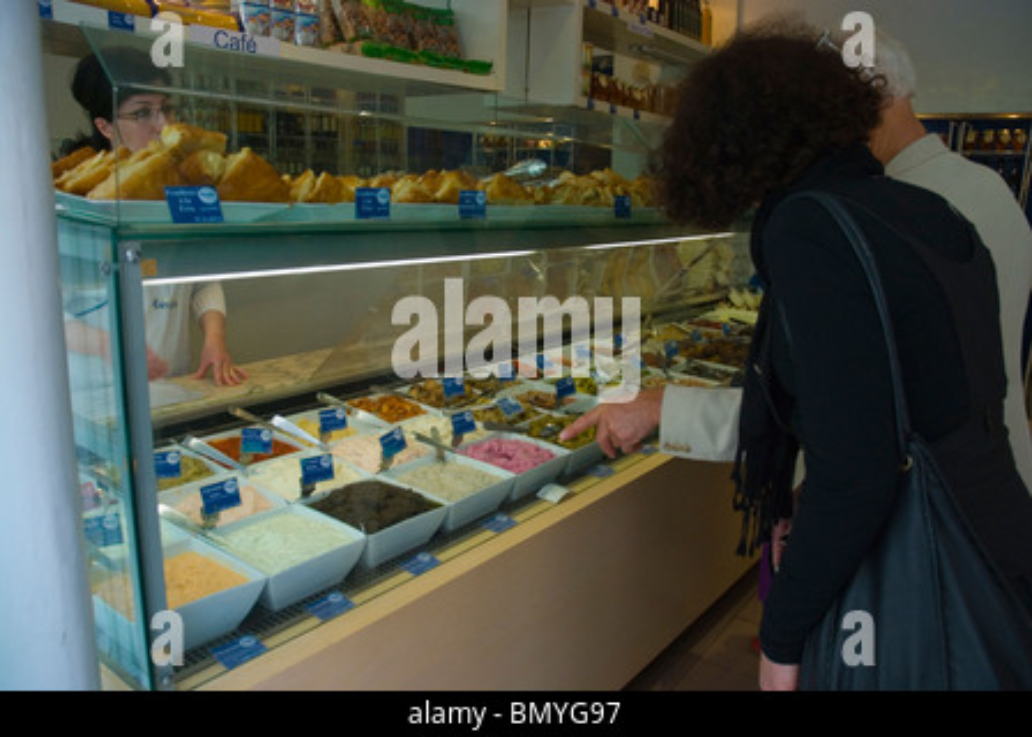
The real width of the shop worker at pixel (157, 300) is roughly 36 centimeters.
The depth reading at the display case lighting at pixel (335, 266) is 255 centimeters.
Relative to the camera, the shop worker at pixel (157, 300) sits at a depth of 243 centimeters.
